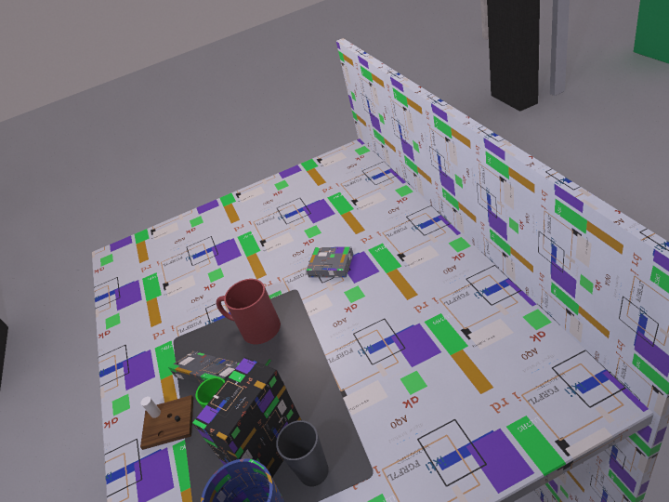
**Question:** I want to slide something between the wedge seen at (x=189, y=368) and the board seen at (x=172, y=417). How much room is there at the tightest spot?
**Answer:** 2.8 cm

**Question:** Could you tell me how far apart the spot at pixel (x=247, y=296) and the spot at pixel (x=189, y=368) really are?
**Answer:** 17.0 cm

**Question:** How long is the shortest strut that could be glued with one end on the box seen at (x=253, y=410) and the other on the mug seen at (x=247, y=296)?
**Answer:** 16.1 cm

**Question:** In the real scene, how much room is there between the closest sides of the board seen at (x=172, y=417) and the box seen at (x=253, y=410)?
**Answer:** 11.2 cm

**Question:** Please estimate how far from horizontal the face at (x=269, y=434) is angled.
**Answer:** 90 deg

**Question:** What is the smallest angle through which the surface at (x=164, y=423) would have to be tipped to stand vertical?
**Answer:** 89 deg

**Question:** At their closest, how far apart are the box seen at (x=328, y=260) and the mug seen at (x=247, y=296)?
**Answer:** 11.3 cm

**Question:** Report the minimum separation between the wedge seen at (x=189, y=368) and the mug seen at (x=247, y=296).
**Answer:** 4.5 cm

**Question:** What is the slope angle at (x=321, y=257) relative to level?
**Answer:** 0 deg

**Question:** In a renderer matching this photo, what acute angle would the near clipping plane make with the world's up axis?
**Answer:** 40 deg

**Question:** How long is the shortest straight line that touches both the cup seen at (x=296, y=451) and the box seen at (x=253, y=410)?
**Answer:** 2.3 cm

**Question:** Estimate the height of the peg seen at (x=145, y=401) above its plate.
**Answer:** 3.9 cm

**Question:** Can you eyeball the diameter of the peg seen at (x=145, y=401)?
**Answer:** 1.8 cm

